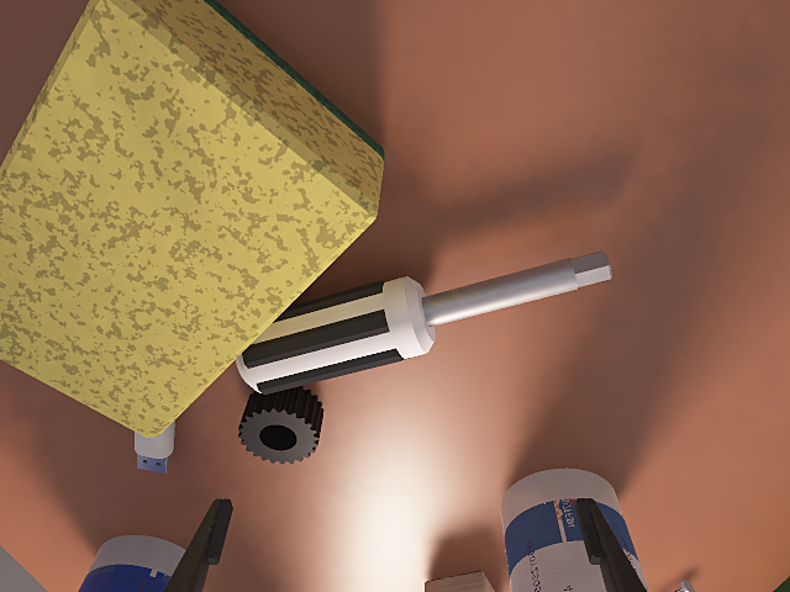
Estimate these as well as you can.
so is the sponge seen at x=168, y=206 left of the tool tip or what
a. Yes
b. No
a
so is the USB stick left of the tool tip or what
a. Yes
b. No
a
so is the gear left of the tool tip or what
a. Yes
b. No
a
